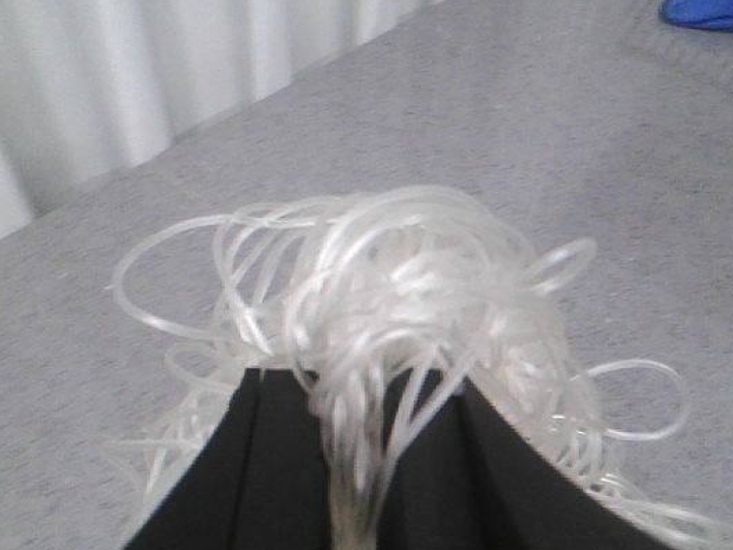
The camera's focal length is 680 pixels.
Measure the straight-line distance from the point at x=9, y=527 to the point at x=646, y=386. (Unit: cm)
37.4 centimetres
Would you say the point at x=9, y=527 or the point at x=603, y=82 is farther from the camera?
the point at x=603, y=82
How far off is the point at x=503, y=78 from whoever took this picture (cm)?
65.6 centimetres
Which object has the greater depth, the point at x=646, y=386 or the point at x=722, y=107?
the point at x=722, y=107
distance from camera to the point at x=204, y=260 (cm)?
49.2 centimetres
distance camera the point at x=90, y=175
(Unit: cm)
55.6 centimetres
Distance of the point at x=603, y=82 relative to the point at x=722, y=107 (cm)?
10.7 centimetres
